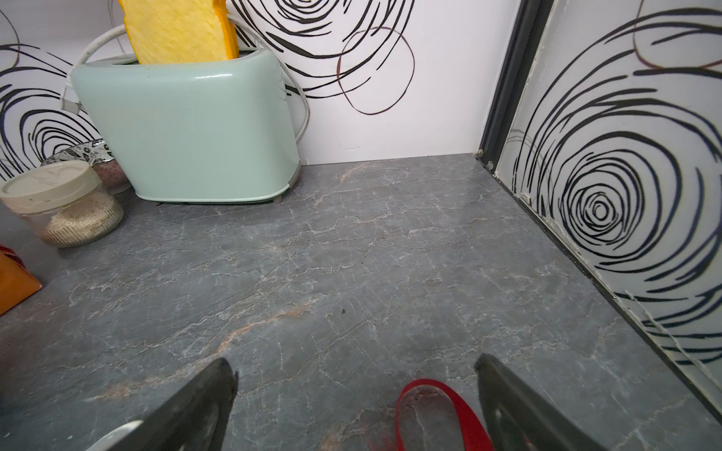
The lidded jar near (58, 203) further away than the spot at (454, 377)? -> yes
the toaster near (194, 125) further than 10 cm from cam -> yes
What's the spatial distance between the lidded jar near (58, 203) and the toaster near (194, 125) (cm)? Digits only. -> 16.9
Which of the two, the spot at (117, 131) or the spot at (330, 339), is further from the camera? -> spot at (117, 131)
